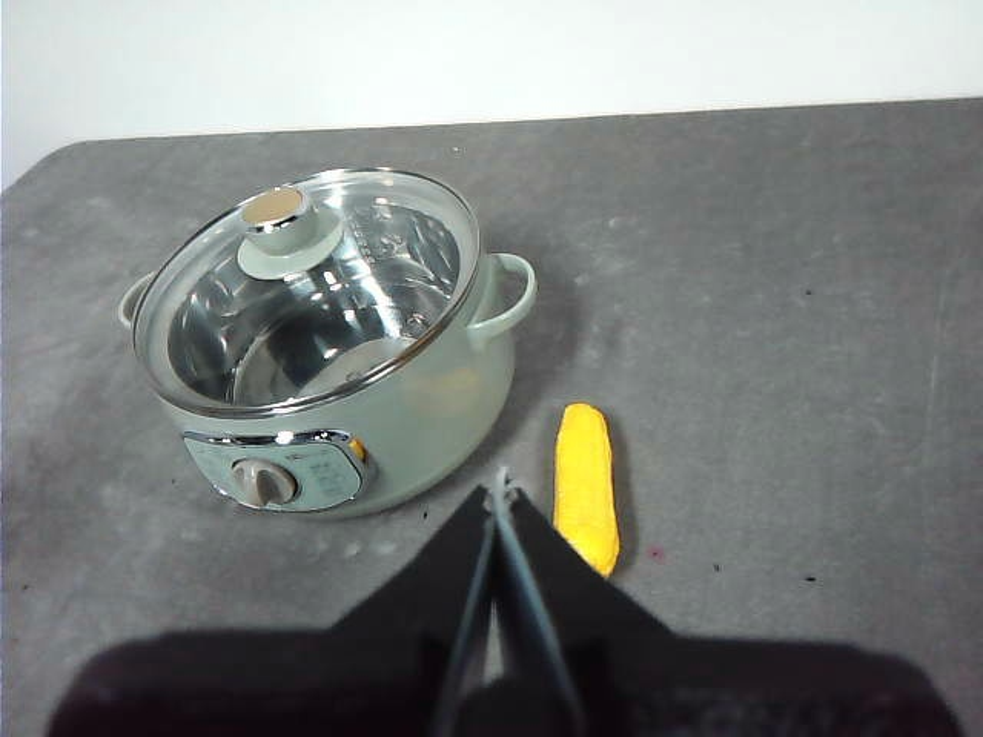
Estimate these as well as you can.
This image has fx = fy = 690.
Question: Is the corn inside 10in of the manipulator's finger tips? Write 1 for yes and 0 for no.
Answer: 0

